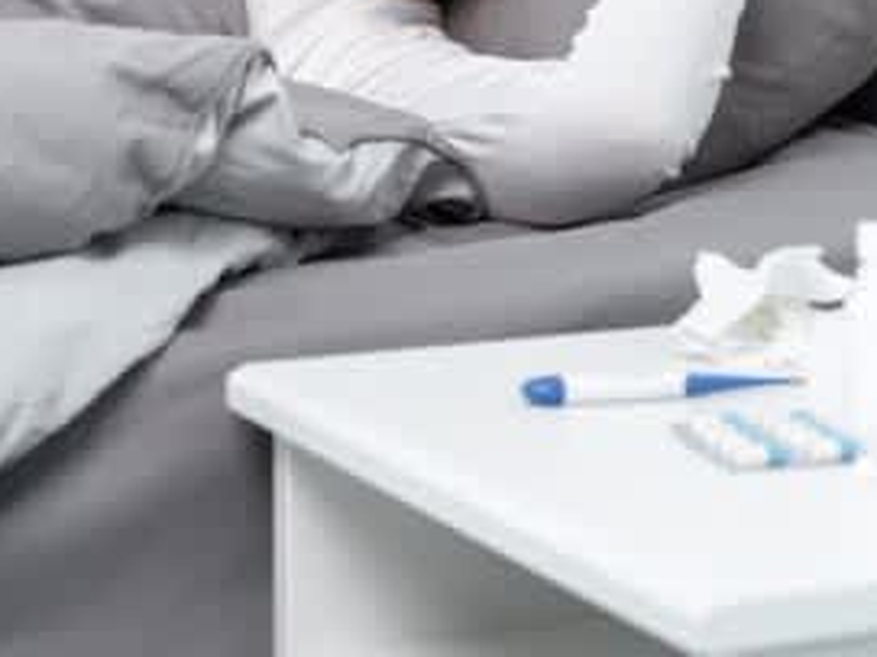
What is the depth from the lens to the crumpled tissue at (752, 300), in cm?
138.9
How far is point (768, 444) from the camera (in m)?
1.180
